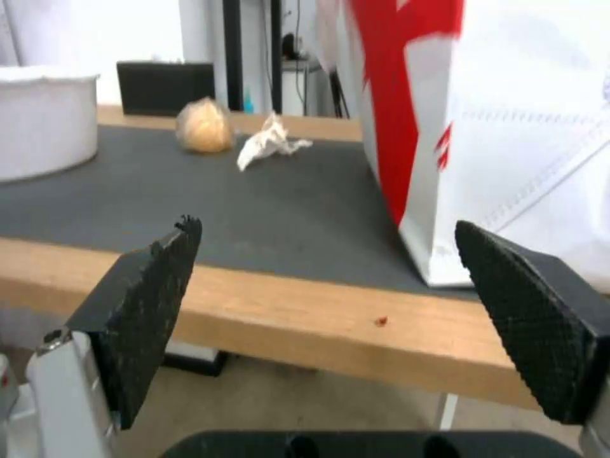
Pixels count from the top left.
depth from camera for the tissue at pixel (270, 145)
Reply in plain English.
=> Measured from the camera, the tissue at pixel (270, 145) is 49.7 cm away.
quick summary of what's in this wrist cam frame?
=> A two-fingered black gripper faces a dark-topped table with wooden edges, holding a white round container, a black box-like object, a round tan item, a crumpled white tissue and a large red-and-white bag.
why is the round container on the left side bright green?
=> It isn't green, the round container on the left is white.
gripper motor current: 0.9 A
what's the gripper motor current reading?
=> The gripper motor current is 0.9 A.
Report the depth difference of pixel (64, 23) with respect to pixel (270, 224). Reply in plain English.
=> Compared with pixel (270, 224), pixel (64, 23) is farther from the lens by 57.5 cm.
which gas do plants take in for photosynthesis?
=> Carbon dioxide
